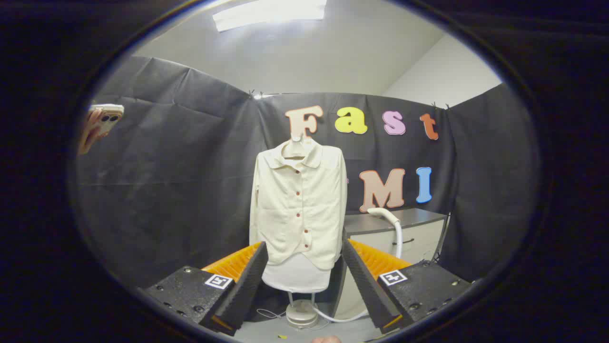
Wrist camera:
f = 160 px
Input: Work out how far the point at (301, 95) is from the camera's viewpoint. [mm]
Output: 1045 millimetres
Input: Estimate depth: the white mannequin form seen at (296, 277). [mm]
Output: 557 millimetres
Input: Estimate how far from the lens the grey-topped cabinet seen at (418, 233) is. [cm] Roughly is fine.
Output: 53 centimetres
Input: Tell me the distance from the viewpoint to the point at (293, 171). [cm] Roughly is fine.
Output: 67 centimetres
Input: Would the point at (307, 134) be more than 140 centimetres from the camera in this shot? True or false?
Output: False
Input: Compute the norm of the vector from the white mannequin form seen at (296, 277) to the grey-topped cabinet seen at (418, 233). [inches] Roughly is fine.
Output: 23 inches
